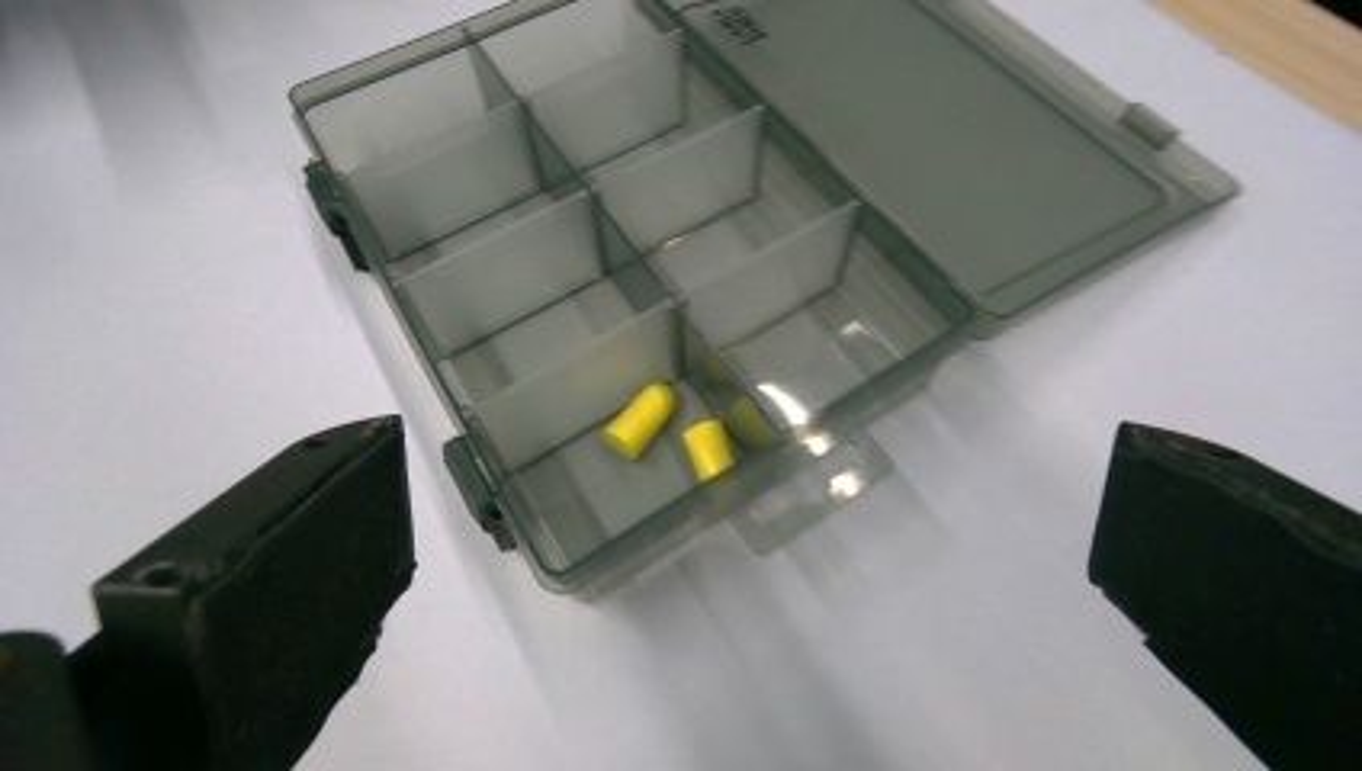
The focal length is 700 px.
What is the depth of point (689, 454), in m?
0.210
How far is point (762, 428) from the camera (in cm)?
18.0
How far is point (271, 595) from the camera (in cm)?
6.2
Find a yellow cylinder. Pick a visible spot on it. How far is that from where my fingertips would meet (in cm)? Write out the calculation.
Where the fingertips would meet: pixel (735, 426), depth ≈ 11.2 cm
Yellow cylinder: pixel (631, 432), depth ≈ 20.1 cm
Forward = object depth - fingertip depth = 20.1 - 11.2 = 8.9 cm
Right of the fingertips ≈ -2.3 cm
Down from the fingertips ≈ 0.7 cm
Total distance = √(forward² + right² + down²) = √(8.9² + (-2.3)² + 0.7²) = 9.2 cm
